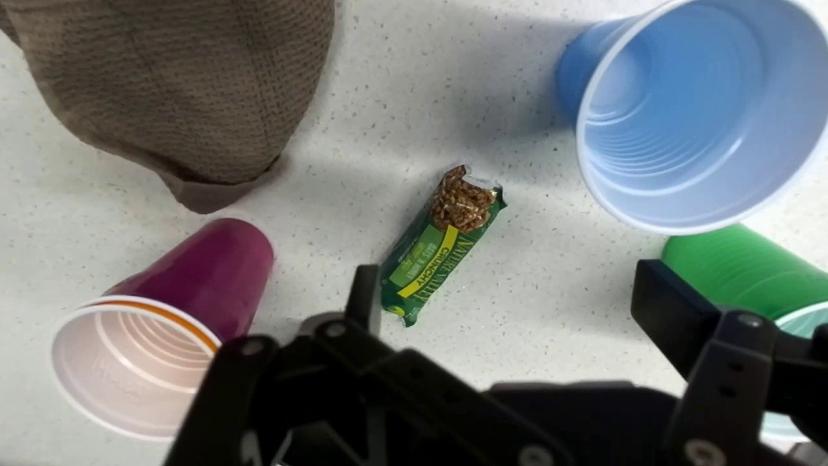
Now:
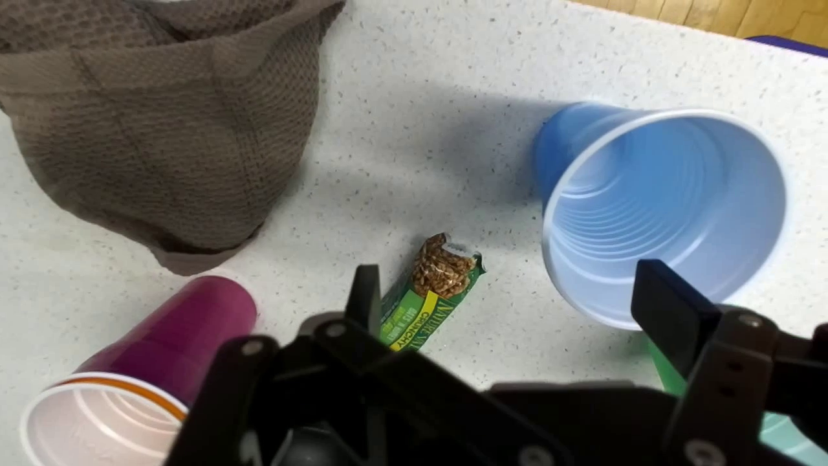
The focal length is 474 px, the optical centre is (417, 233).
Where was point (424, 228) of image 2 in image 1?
[442, 162]
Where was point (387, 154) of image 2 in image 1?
[404, 83]
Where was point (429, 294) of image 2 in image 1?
[449, 228]
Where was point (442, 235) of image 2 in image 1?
[462, 168]
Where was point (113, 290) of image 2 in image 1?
[128, 235]
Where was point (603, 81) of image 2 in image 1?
out of view
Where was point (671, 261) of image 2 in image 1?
[705, 172]
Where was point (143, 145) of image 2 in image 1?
[157, 67]
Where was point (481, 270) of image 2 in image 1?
[502, 204]
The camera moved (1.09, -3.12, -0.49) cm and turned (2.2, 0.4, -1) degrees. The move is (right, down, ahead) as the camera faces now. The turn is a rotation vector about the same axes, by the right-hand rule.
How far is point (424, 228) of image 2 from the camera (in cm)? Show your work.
Match in image 1: (442, 162)
Lens distortion: small
Without the rotation = (442, 162) rotated by (-2.2, -0.4, 1) degrees = (440, 181)
Parallax in y = 181 - 228 = -47 px
Pixels from centre = 181 - 233 = -52 px
Depth = (focal length * move down - pixels from centre * move ahead) / parallax = (474 * (-3.12) - (-52) * (-0.49)) / (-47) = (-1478.88 - 25.48) / (-47) = -1504.36 / (-47) = 32.0 cm
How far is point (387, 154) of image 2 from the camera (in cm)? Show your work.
Match in image 1: (404, 83)
Lens distortion: small
Without the rotation = (404, 83) rotated by (-2.2, -0.4, 1) degrees = (403, 103)
Parallax in y = 103 - 154 = -51 px
Pixels from centre = 103 - 233 = -130 px
Depth = (focal length * move down - pixels from centre * move ahead) / parallax = (474 * (-3.12) - (-130) * (-0.49)) / (-51) = (-1478.88 - 63.7) / (-51) = -1542.58 / (-51) = 30.2 cm
